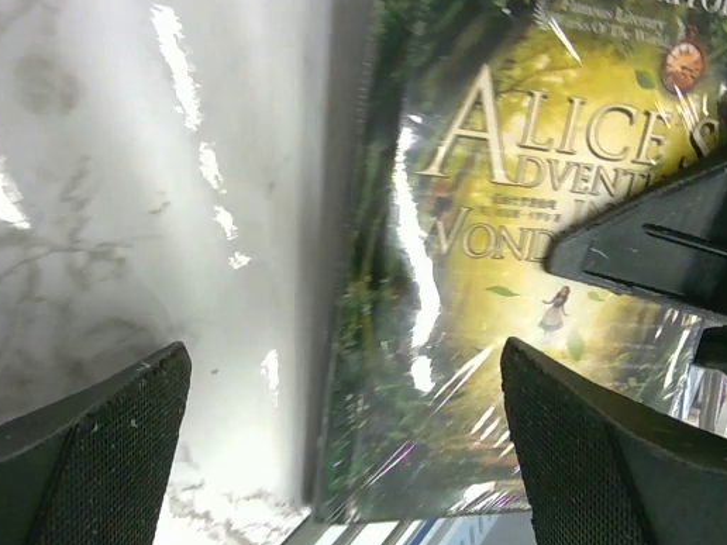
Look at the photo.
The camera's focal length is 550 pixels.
How far does the camera sit from the point at x=378, y=259, in cm?
=> About 18.0 cm.
Give me the depth of the point at x=445, y=290. Use cm.
=> I'd estimate 18.8 cm.
Estimate the camera's range to the point at x=282, y=451. Use cm.
=> I'd estimate 19.3 cm.
Looking at this photo, would you say the point at x=279, y=396 is nearer to the camera than the point at x=102, y=289? Yes or no?
=> no
Compute the depth of the point at x=405, y=293 in camera coordinates. Use cm.
=> 18.5 cm.
Now find how far the point at x=102, y=289 is from the point at x=405, y=293. Use cm.
=> Just about 9.4 cm.
